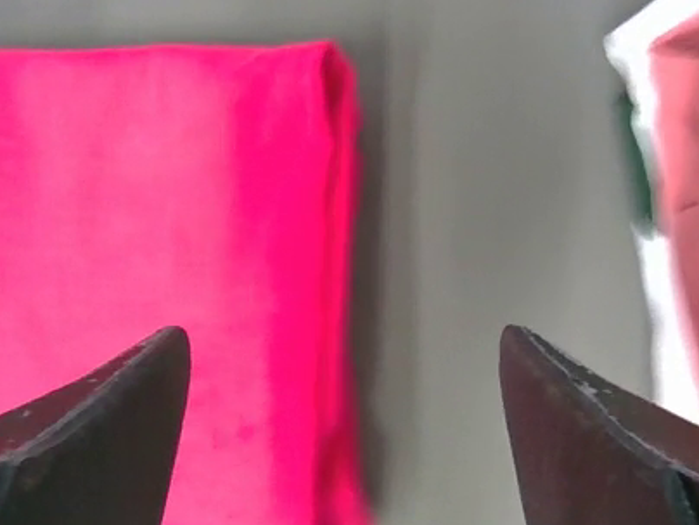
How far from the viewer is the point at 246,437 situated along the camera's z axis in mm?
268

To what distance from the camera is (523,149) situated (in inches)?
10.20

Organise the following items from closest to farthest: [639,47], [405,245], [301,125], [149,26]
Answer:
[639,47] < [301,125] < [405,245] < [149,26]

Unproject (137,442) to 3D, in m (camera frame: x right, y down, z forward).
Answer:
(-0.036, 0.030, 0.114)

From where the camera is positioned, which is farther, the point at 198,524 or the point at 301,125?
the point at 198,524

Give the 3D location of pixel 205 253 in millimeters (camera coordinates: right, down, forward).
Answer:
(-58, -4, 273)

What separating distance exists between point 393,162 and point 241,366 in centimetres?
10.2

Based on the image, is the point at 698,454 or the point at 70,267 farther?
the point at 70,267

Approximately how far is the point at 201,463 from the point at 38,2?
236 mm

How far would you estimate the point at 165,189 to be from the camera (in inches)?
10.94

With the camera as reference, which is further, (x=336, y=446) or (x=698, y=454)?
(x=336, y=446)

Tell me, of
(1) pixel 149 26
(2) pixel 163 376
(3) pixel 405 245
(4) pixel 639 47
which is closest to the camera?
(2) pixel 163 376

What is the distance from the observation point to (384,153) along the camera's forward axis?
0.278 meters

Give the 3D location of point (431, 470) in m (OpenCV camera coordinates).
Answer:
(0.034, 0.087, 0.284)

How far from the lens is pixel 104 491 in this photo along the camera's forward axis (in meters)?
0.100

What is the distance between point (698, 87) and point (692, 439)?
0.154 meters

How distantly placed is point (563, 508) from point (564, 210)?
0.166 meters

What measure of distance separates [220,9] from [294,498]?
0.209m

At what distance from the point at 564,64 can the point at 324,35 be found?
0.099m

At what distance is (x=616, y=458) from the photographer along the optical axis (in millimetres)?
86

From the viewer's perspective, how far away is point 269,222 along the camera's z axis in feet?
0.853

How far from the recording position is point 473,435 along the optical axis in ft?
0.908

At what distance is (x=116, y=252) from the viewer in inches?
11.47
